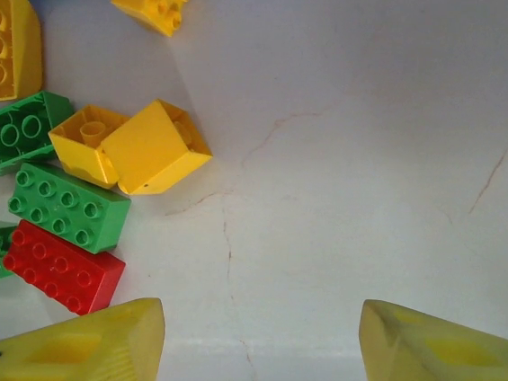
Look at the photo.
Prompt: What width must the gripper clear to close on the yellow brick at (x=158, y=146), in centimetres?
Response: 4.8 cm

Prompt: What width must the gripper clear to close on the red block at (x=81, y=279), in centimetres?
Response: 3.2 cm

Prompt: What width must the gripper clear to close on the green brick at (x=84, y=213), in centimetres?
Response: 3.2 cm

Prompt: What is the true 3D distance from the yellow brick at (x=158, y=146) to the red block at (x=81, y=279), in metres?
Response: Somewhere around 0.089 m.

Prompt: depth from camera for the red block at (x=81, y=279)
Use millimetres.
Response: The red block at (x=81, y=279) sits about 192 mm away.

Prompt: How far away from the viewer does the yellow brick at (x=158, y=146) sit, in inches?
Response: 6.6 in, roughly.

